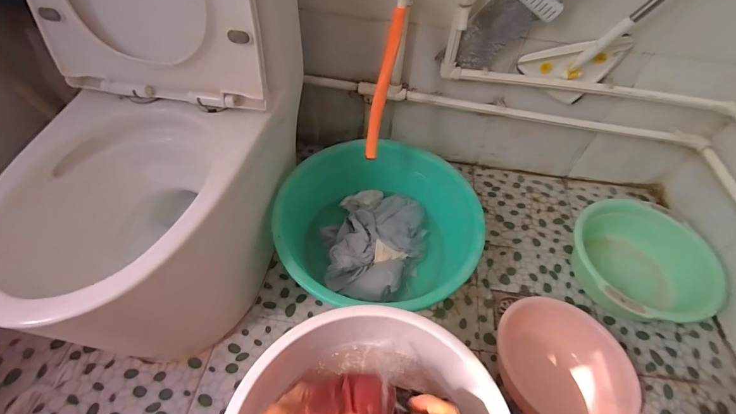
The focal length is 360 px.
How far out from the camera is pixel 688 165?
35.87 inches

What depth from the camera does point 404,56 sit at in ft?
2.815

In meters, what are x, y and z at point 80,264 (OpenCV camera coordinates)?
(-0.497, 0.100, 0.641)

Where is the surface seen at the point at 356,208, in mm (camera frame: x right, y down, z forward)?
(-29, 4, 952)

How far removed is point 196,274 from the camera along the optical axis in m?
0.839

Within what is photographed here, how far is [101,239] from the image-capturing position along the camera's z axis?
0.668 m

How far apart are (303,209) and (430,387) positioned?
0.494 metres

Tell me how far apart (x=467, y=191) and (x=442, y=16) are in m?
0.387

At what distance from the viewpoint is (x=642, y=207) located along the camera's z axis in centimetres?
83.9

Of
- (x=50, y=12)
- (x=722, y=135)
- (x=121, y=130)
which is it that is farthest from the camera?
(x=722, y=135)

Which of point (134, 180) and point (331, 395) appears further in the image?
point (134, 180)

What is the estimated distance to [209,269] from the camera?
2.788ft

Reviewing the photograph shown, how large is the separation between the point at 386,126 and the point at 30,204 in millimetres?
769

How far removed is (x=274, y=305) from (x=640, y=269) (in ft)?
2.858

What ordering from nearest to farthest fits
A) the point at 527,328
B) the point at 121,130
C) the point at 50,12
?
the point at 50,12 < the point at 121,130 < the point at 527,328

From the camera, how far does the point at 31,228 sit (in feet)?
1.944

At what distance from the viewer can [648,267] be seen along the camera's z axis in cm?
84.5

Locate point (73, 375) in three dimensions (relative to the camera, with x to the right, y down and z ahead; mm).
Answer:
(-570, 327, 721)

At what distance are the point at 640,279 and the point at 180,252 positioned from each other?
106.7 cm

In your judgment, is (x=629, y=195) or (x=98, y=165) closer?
(x=98, y=165)

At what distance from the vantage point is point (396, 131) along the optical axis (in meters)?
1.120

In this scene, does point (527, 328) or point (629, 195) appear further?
point (629, 195)

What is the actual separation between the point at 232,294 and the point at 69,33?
0.589 m
